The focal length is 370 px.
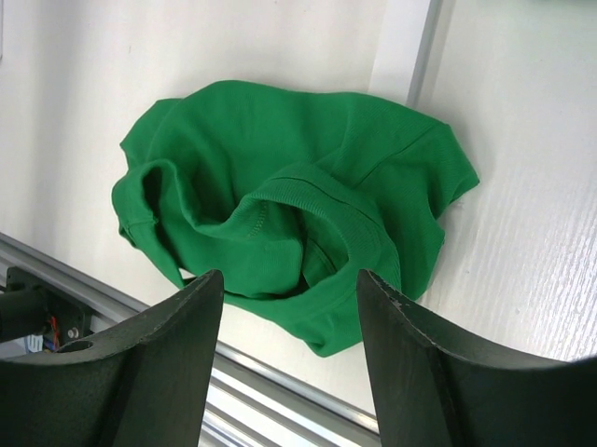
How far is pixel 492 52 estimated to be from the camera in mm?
231

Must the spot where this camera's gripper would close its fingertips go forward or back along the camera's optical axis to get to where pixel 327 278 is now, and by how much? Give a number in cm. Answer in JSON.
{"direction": "forward", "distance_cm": 8.6}

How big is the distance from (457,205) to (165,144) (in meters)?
0.229

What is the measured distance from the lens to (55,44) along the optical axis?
0.467 metres

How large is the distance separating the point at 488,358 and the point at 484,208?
7.79 inches

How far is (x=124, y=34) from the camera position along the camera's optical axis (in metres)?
0.401

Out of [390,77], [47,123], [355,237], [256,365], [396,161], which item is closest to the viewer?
[355,237]

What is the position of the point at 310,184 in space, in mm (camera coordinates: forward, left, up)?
(215, -7, 25)

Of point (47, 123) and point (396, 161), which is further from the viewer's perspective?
point (47, 123)

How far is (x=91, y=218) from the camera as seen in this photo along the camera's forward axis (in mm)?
450

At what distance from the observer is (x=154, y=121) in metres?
0.348

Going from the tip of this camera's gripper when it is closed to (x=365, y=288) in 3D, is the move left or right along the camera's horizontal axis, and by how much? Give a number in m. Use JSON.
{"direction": "right", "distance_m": 0.028}

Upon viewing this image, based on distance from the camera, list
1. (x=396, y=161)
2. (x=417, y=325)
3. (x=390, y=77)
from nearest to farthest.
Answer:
(x=417, y=325) < (x=396, y=161) < (x=390, y=77)

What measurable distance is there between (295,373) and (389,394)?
234mm

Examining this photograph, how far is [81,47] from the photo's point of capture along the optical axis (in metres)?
0.440

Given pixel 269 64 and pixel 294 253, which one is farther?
pixel 269 64

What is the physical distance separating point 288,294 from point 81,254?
1.057ft

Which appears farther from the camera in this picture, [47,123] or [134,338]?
[47,123]

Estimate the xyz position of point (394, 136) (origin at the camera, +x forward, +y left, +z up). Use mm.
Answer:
(225, -59, 56)

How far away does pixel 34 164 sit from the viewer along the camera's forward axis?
508 millimetres

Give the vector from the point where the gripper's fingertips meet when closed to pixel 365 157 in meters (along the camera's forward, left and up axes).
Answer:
(0.081, -0.046, 0.064)

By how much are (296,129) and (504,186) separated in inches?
5.71

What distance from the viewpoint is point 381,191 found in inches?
9.12

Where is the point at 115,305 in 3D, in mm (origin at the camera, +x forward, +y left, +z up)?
(437, 221, -96)

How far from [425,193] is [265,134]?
0.130 metres

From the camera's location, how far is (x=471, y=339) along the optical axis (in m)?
0.081

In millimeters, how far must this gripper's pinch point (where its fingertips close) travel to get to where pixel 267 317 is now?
160
